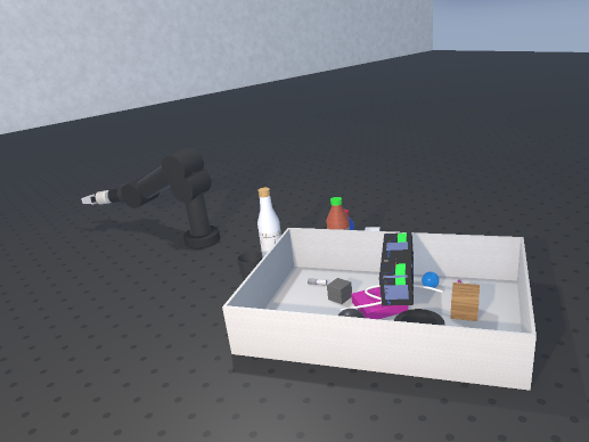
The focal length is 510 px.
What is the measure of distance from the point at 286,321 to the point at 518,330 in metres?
0.49

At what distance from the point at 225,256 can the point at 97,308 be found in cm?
38.1

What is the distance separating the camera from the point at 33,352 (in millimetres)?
1200

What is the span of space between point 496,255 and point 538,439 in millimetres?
518

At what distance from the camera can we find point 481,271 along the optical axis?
1.26 m

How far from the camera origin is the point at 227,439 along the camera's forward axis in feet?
2.90

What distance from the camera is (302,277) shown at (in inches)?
54.19

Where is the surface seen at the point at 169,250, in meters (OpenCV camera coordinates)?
(-0.396, 0.093, 1.644)

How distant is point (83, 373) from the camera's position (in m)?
1.11

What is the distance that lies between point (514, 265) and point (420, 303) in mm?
255

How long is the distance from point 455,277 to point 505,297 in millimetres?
145

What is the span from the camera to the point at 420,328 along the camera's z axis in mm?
923

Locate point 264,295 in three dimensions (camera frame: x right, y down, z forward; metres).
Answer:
(-0.072, 0.182, 1.249)

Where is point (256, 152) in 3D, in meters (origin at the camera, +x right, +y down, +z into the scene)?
(-0.190, -0.350, 2.643)

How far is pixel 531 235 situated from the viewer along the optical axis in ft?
4.79

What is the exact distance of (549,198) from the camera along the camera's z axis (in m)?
1.69

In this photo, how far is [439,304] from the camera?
3.874ft

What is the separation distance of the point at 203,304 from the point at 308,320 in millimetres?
403
